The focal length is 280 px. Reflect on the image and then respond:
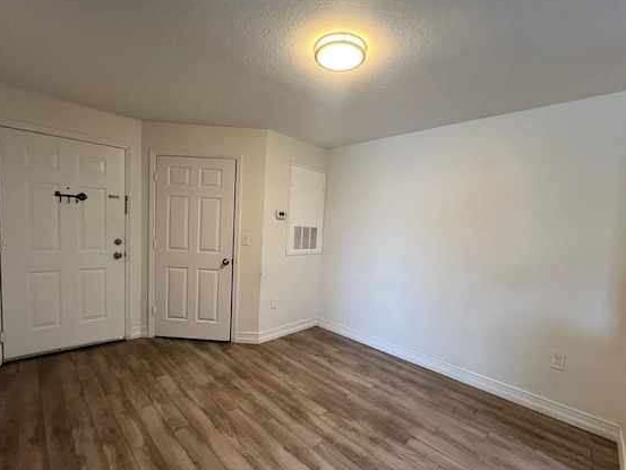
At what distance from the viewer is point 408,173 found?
3.01 meters

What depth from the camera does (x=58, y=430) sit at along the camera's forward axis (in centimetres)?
172

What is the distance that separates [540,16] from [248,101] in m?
1.91

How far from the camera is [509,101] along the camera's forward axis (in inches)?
85.5

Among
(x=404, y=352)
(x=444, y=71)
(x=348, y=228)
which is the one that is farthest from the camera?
(x=348, y=228)

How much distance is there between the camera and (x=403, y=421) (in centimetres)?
198

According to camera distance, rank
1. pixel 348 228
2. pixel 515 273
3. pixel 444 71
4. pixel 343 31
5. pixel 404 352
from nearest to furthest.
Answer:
pixel 343 31 < pixel 444 71 < pixel 515 273 < pixel 404 352 < pixel 348 228

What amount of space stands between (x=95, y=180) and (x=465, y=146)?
139 inches

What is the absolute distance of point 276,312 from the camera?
3.38 metres

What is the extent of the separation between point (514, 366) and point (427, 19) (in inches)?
99.9

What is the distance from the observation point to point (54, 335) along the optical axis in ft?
8.73

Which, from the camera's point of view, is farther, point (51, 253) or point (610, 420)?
point (51, 253)

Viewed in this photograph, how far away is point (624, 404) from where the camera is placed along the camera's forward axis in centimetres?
185

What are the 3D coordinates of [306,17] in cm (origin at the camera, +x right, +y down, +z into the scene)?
(-3, -104, 141)

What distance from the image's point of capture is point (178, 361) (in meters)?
2.65

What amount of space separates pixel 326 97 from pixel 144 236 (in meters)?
2.39

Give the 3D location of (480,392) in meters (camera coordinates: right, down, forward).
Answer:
(1.45, 1.36, 2.40)

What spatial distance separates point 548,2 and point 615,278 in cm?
179

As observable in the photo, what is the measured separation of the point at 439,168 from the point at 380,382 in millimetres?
2078

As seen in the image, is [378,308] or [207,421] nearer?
[207,421]

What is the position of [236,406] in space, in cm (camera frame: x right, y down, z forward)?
(-56, 126, 205)

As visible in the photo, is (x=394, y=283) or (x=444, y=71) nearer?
(x=444, y=71)

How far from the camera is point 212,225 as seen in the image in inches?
124
